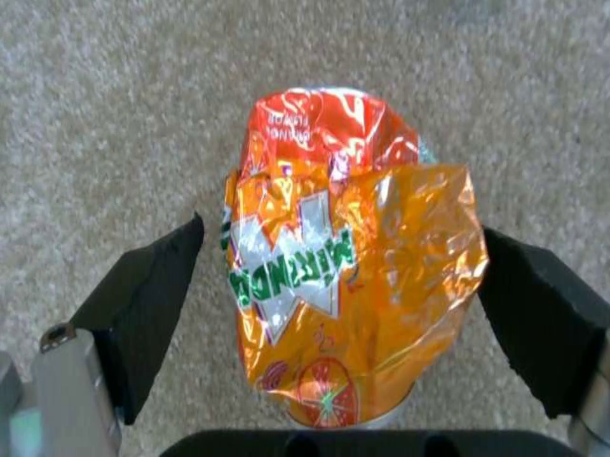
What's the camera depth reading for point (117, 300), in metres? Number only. 0.077
